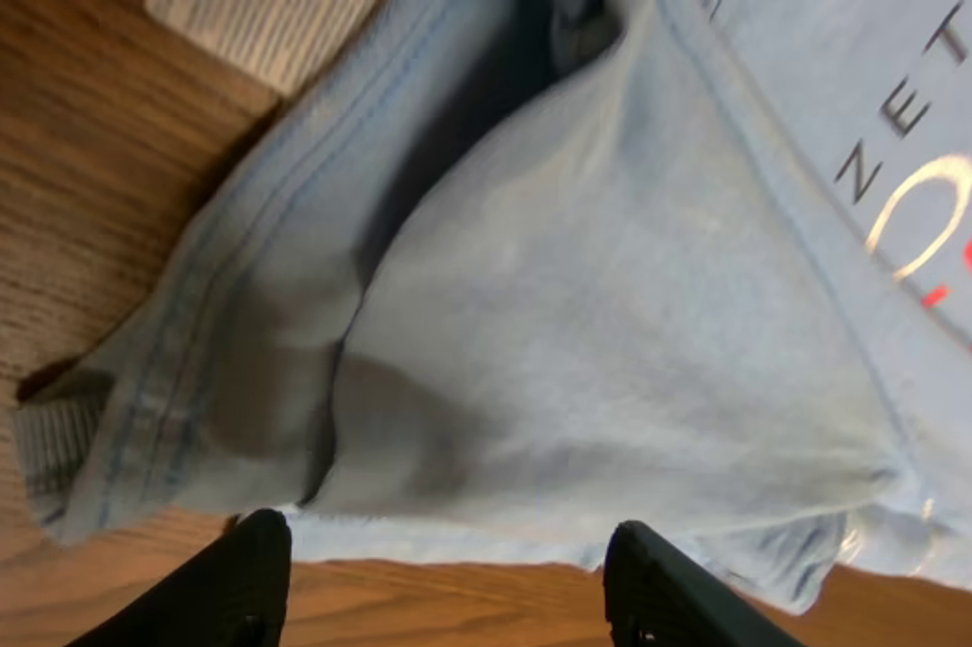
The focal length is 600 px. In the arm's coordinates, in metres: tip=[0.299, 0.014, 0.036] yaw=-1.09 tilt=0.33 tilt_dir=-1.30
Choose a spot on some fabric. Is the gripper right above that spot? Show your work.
Fabric: at (547, 336)
Where the gripper would land: (387, 392)
Offset right in the image ≈ 0.038 m
Offset up in the image ≈ 0.008 m
Image right, in the arm's axes = (cos(yaw), sin(yaw)) = (cos(-1.09), sin(-1.09)) = (0.462, -0.887)
Image up, in the arm's axes = (-sin(yaw), cos(yaw)) = (0.887, 0.462)
Move = offset right · image right + offset up · image up = 0.038 · (0.462, -0.887) + 0.008 · (0.887, 0.462) = (0.025, -0.030) m
Target = tip + move = (0.299, 0.014) + (0.025, -0.030) = (0.324, -0.016) m
Length of the move = √(0.025² + (-0.030)²) = 0.039 m
Lined up (within 0.02 m)? 0.039 ≥ 0.02, so no
